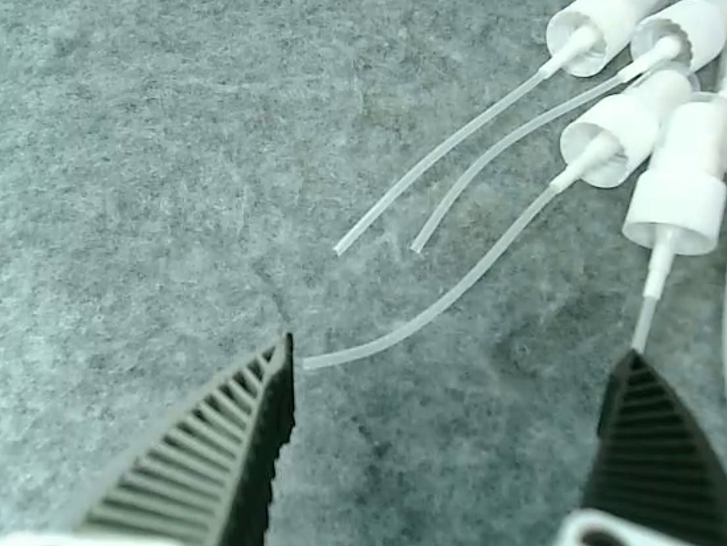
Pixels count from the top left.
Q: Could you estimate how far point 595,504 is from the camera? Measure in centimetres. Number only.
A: 9.1
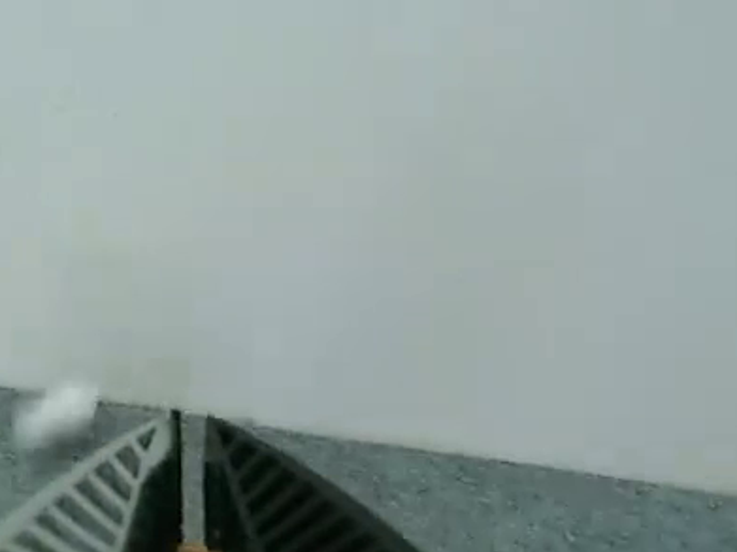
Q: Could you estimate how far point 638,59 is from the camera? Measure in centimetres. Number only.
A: 49.8
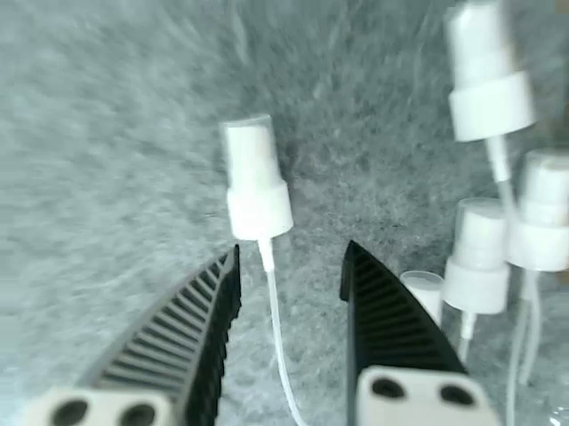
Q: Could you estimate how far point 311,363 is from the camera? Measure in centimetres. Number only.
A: 19.3
